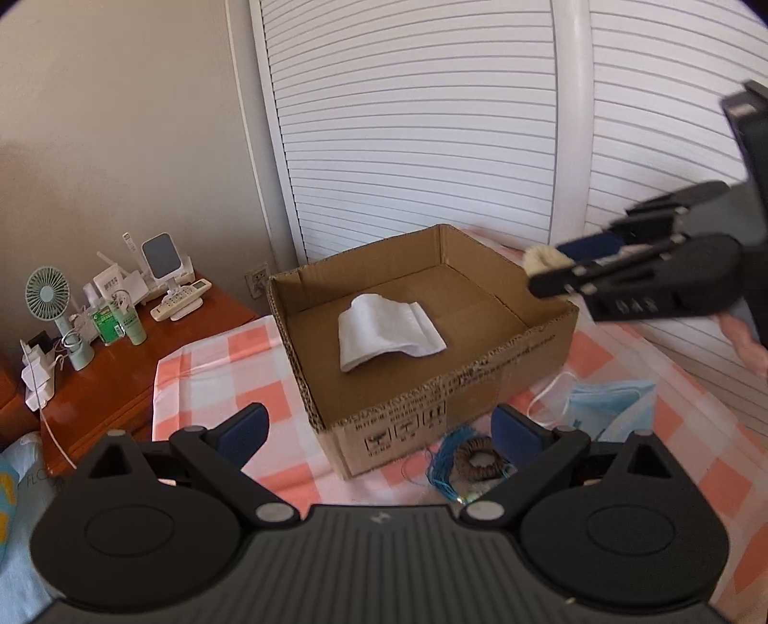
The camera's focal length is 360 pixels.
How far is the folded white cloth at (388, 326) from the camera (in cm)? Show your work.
Real span ≈ 10.3 cm
Edges: (338, 336), (429, 318)
Span in pixels = sqrt((429 - 338)^2 + (336 - 318)^2) = 93 px
Depth = focal length * real span / span in pixels = 360 * 10.3 / 93 = 39.9 cm
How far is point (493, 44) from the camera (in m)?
0.392
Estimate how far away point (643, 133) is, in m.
0.303
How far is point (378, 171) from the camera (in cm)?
69.5
